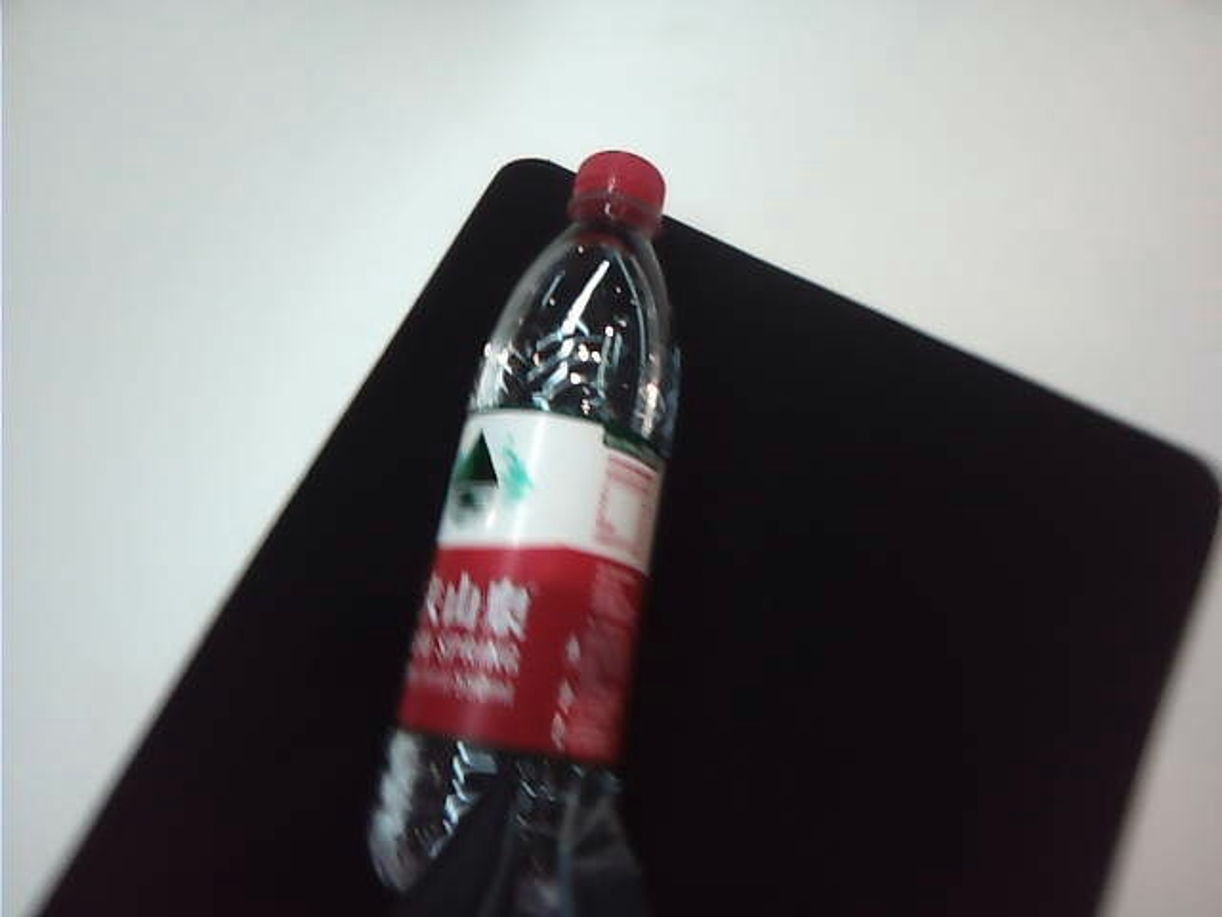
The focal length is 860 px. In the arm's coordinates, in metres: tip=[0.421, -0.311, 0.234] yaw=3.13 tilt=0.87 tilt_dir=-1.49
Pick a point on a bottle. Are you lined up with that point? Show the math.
Bottle: at (520, 669)
Spot straight below the gripper: (656, 795)
Error right in the image ≈ -0.030 m
Error up in the image ≈ 0.029 m
Image right, in the arm's axes = (cos(yaw), sin(yaw)) = (cos(3.13), sin(3.13)) = (-1.000, 0.012)
Image up, in the arm's axes = (-sin(yaw), cos(yaw)) = (-0.012, -1.000)
Move = error right * image right + error up * image up = -0.030 * (-1.000, 0.012) + 0.029 * (-0.012, -1.000) = (0.030, -0.029) m
New position = tip + move = (0.421, -0.311) + (0.030, -0.029) = (0.451, -0.340) m
Length of the move = sqrt(0.030^2 + (-0.029)^2) = 0.042 m
Lined up (within 0.02 m)? 0.042 >= 0.02, so no
